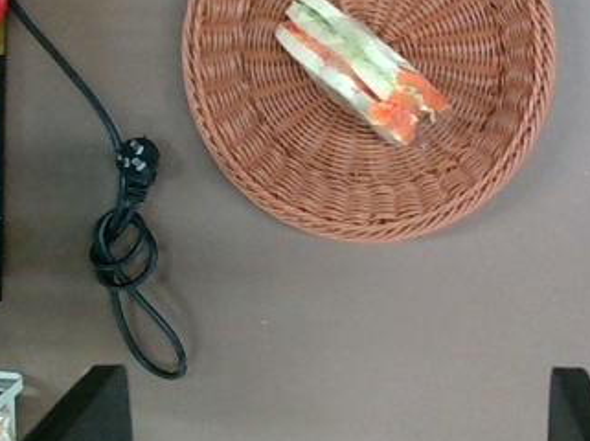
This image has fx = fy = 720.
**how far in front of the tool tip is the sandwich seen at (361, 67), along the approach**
Close to 352 millimetres.

